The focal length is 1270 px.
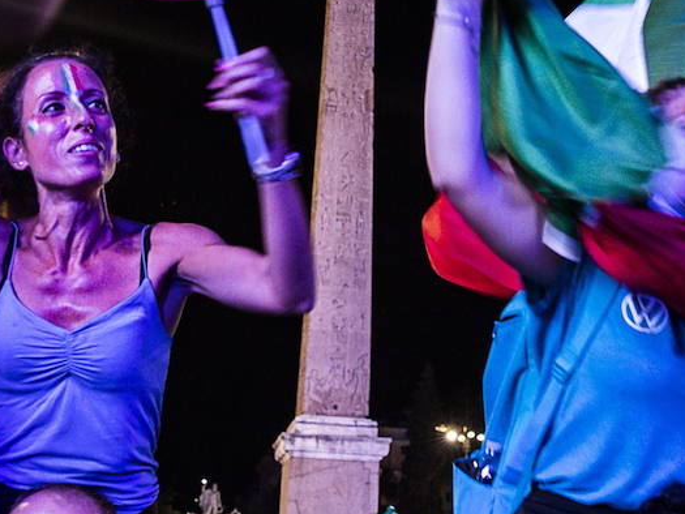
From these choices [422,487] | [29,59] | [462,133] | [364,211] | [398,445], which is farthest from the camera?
[398,445]

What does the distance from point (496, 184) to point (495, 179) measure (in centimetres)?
1

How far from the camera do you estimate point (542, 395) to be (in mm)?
3024

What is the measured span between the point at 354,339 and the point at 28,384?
1842 cm

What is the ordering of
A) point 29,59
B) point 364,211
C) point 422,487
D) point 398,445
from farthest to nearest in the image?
1. point 398,445
2. point 422,487
3. point 364,211
4. point 29,59

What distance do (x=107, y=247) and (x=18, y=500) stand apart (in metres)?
0.68

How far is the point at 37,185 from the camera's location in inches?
135

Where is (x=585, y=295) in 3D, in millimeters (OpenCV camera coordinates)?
(573, 90, 3019)

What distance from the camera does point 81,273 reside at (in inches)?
127

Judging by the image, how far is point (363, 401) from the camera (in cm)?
2154

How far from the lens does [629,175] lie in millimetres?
2969

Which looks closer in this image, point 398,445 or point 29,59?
point 29,59

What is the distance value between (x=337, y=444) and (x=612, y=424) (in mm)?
18403

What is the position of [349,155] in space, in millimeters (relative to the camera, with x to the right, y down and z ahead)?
(111, -1724, 21608)

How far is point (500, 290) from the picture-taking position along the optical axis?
345 centimetres

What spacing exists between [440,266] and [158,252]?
80 centimetres

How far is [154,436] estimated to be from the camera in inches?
124

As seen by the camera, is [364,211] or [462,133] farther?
[364,211]

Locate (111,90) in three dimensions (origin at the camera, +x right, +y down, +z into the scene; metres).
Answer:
(-0.66, -0.48, 3.63)

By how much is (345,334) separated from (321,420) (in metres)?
1.50

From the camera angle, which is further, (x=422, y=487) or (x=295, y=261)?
(x=422, y=487)

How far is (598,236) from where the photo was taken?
2.89m

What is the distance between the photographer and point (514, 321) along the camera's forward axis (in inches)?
128
